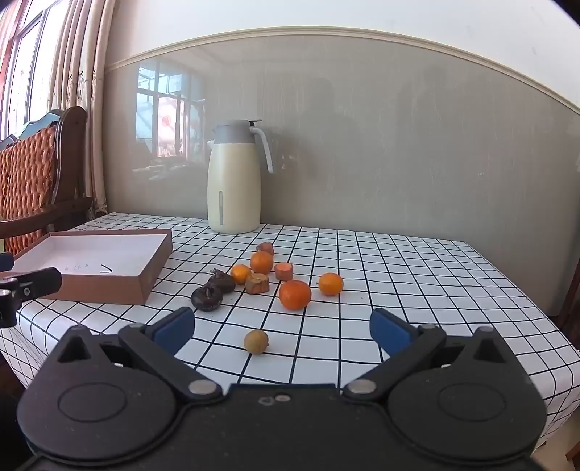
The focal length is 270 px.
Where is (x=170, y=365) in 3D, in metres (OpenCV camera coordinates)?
(-0.030, 0.032, 0.063)

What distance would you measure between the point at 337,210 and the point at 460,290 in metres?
0.399

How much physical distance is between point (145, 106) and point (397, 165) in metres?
0.794

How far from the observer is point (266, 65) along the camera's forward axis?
62.4 cm

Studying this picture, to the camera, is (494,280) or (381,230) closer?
(494,280)

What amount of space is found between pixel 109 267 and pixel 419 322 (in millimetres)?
528

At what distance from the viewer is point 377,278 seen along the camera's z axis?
0.453 meters

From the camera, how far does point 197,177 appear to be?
76.3 cm

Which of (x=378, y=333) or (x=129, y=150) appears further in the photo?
(x=129, y=150)

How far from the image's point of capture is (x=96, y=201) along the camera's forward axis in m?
0.807

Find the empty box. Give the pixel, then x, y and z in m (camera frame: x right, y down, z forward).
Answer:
[109, 264], at (-0.336, 0.034, 0.446)

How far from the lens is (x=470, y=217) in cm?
64.9

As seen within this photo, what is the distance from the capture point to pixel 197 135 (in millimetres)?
723

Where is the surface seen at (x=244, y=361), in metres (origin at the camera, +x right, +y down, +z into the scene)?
(-0.040, 0.119, 0.263)

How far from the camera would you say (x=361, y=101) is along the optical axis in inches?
24.24

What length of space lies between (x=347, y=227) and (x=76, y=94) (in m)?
1.084

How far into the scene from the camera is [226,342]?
0.952 feet

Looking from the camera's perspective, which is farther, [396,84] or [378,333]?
[396,84]
